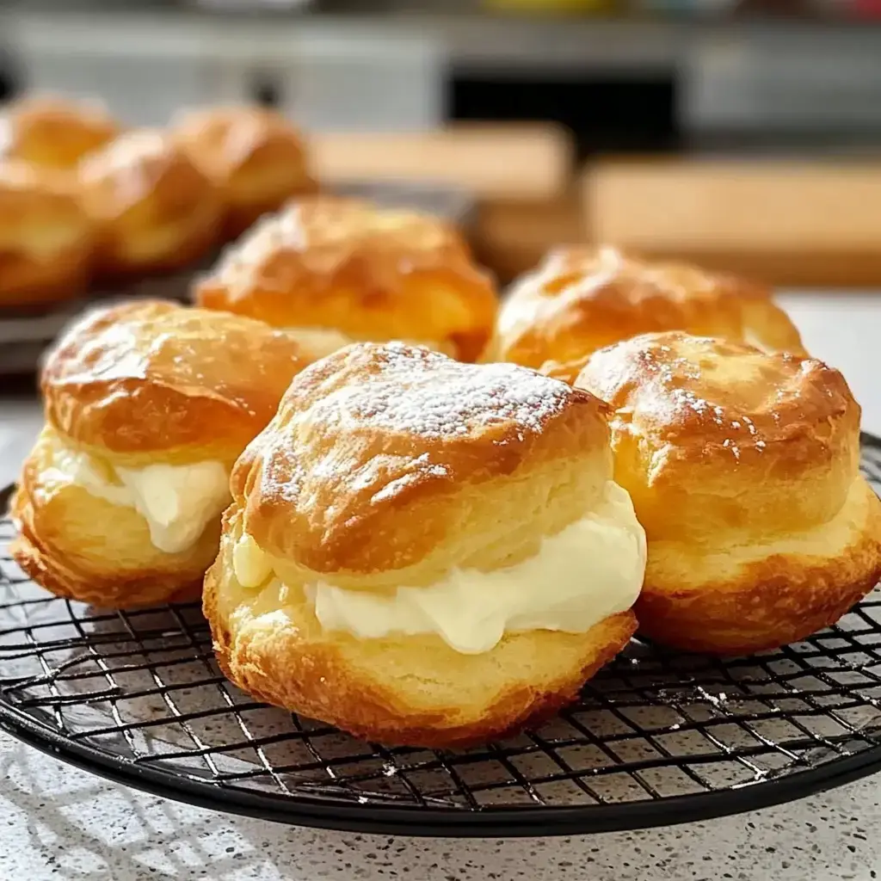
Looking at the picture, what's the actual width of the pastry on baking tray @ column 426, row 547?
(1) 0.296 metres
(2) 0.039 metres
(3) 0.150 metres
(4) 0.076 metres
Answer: 4
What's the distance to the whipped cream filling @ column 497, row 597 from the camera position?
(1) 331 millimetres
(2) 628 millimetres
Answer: 1
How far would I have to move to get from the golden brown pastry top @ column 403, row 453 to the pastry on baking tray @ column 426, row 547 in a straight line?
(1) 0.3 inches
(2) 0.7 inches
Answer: 2
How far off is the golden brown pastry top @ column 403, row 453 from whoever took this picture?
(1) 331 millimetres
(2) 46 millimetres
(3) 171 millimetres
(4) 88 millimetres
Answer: 1
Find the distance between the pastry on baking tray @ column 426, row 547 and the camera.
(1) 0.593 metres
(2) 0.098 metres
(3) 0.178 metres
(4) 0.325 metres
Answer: 4
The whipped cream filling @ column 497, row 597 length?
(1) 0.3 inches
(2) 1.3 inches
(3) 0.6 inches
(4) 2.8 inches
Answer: 4
